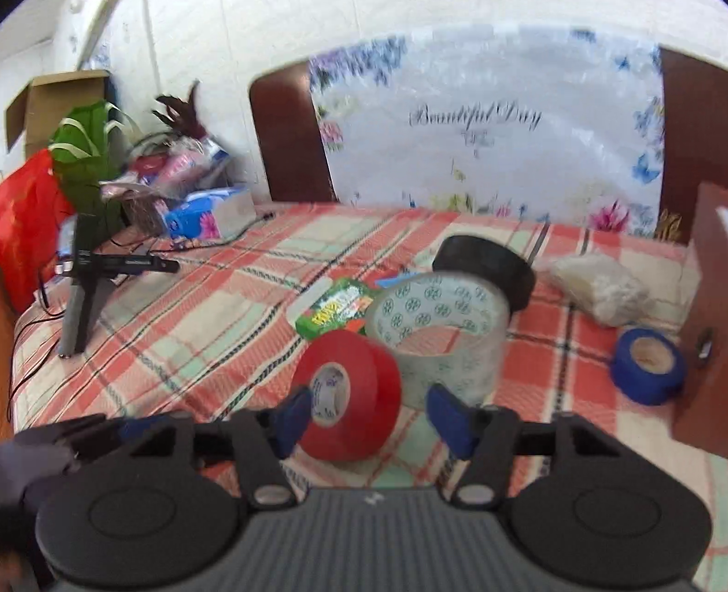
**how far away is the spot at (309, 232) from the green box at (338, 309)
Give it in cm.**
22.1 cm.

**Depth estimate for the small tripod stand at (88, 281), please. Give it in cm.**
33.9 cm.

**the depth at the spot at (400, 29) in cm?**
35.6 cm.

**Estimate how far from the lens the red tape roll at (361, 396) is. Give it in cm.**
16.0 cm.

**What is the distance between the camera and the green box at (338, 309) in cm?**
25.6 cm.

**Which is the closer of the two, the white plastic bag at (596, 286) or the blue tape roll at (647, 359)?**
The blue tape roll.

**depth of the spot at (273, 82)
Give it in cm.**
49.0 cm.

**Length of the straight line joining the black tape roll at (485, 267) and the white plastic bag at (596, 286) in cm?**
9.0 cm.

